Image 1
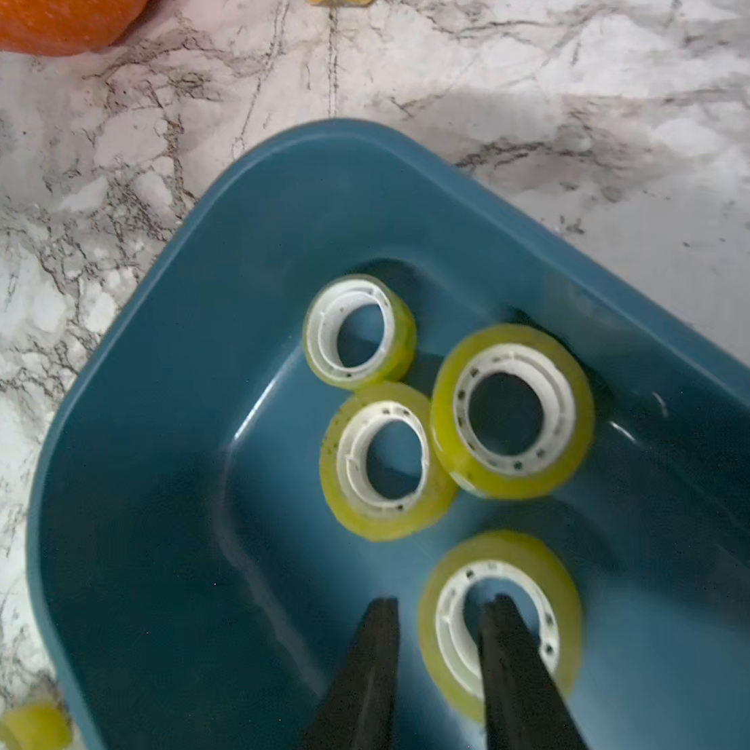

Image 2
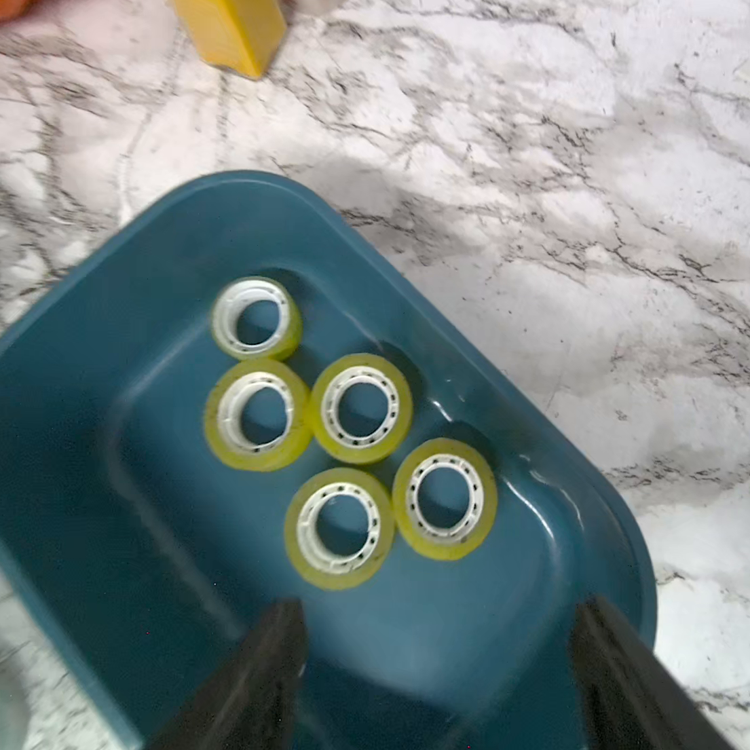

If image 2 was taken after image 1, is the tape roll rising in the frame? no
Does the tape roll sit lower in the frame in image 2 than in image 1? yes
